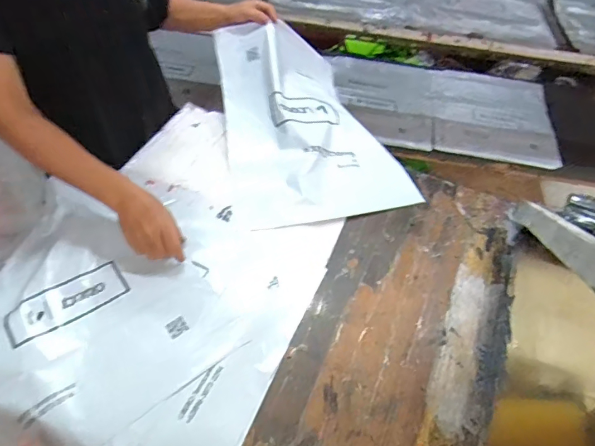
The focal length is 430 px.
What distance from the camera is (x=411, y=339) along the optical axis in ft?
2.324

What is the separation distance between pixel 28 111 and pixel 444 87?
62.95 inches

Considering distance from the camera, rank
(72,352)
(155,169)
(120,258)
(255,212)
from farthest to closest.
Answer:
(155,169) → (255,212) → (120,258) → (72,352)

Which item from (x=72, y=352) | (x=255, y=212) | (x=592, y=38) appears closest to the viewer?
(x=72, y=352)

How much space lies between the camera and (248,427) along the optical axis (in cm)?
60.4

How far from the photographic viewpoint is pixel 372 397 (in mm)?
645

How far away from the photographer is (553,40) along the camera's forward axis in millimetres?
1244

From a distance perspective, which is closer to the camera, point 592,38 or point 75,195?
point 75,195

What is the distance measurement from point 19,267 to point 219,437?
456mm

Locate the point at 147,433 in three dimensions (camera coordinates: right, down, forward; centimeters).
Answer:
(-20.4, 28.7, 58.7)

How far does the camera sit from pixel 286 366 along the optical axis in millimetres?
670

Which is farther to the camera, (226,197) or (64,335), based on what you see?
(226,197)

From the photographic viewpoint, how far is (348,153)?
3.178 feet

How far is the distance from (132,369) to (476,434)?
0.511 meters

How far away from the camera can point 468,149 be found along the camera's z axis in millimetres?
1650

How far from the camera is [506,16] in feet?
4.586

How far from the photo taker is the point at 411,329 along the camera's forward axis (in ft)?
2.359

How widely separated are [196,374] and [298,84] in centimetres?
66.1

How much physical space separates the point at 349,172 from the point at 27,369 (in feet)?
2.226

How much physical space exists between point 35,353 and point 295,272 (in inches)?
16.71

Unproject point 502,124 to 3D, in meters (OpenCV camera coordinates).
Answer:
(0.771, -0.373, 1.622)

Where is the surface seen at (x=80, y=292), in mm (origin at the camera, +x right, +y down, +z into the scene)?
(-358, 116, 712)

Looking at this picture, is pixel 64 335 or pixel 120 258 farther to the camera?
pixel 120 258
